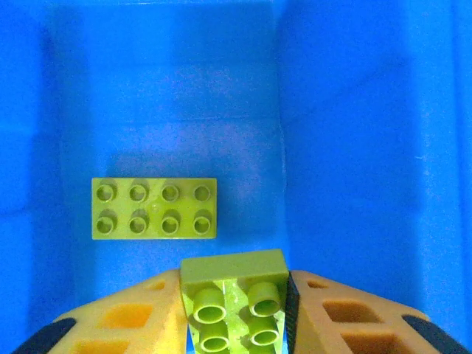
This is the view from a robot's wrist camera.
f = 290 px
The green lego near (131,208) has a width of 0.03 meters.
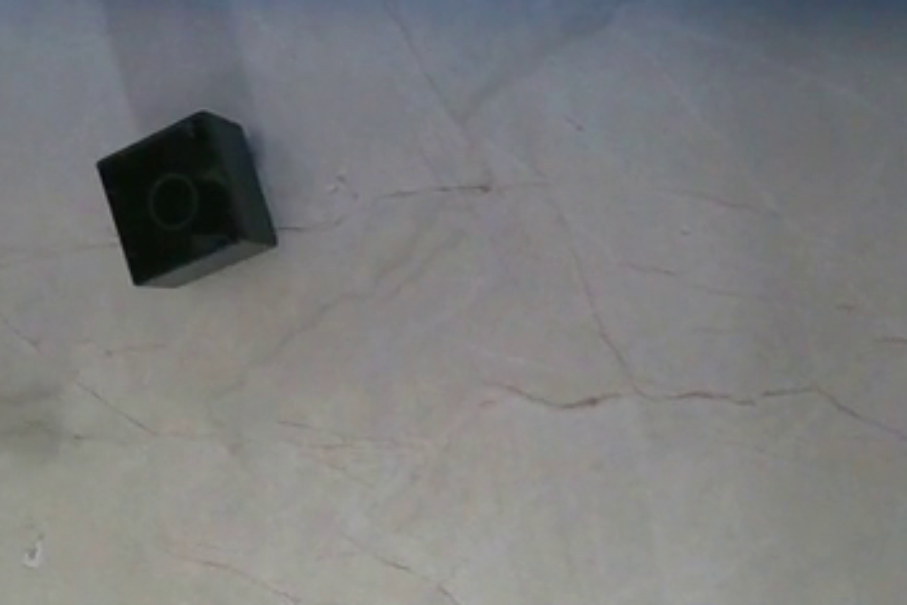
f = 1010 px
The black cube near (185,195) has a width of 0.03 meters.
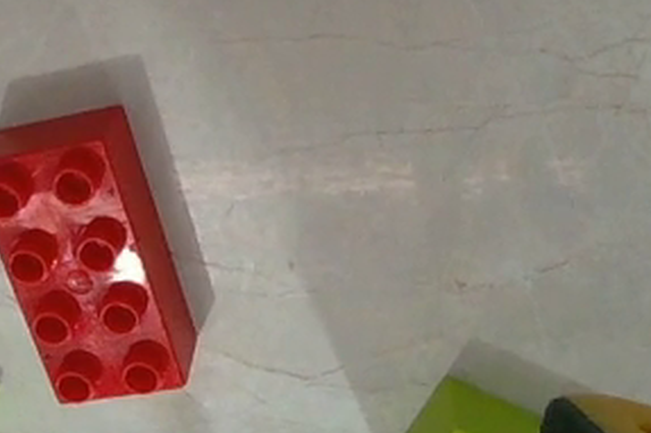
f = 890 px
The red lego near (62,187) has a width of 0.03 meters.
